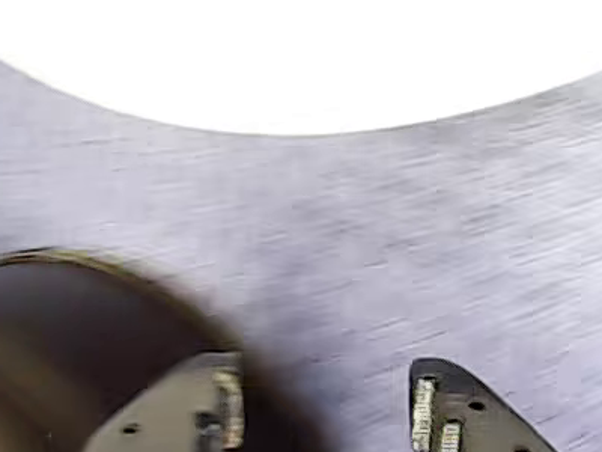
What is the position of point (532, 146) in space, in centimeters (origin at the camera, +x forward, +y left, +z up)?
(14.3, -4.1, 1.4)

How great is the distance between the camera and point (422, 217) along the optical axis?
15.8 centimetres

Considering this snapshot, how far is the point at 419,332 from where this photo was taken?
16.6 centimetres

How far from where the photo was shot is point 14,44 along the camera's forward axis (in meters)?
0.153

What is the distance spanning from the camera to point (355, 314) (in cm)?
17.1

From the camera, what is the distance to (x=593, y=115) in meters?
0.135

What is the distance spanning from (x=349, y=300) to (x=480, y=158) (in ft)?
0.138

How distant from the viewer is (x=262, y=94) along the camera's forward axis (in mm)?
138

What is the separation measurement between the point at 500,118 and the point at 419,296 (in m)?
0.040

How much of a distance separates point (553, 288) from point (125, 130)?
9.5cm

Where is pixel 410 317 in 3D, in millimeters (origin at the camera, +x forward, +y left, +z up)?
(166, -22, -18)

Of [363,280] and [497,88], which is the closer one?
[497,88]

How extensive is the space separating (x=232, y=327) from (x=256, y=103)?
0.062 metres

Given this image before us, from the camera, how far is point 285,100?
0.447 ft

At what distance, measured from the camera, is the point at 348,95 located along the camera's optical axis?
5.22 inches

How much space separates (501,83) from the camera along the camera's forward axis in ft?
0.398

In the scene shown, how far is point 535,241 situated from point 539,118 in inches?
0.92

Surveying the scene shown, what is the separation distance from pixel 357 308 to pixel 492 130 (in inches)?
1.89

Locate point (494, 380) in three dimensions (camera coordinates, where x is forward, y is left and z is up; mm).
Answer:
(161, -39, -31)
